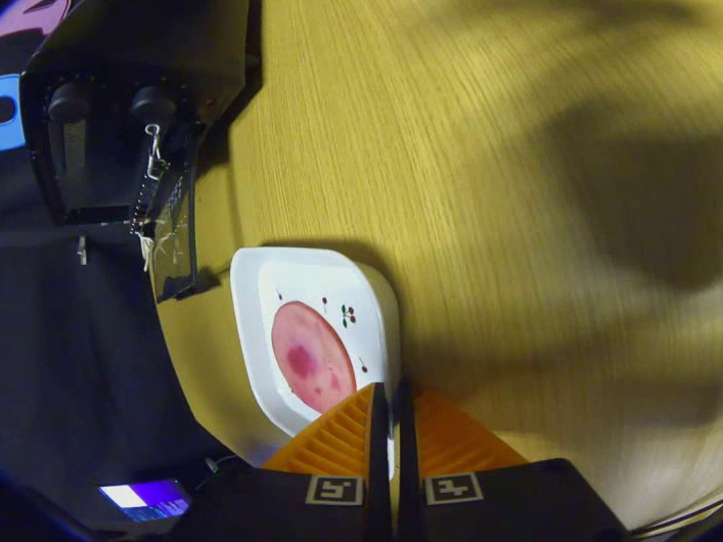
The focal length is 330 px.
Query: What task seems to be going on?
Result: The gripper seems to be grasping the rim of a dish, perhaps to pick it up or move it.
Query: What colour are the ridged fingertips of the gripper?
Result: Orange
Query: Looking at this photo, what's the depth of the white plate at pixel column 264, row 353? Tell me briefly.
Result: Depth: 9.5 inches.
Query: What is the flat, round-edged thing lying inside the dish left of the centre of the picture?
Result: It is a pink oval object with darker reddish spots, though exactly what it is isn't clear.
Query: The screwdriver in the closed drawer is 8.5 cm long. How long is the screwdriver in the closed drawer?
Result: 8.5 cm
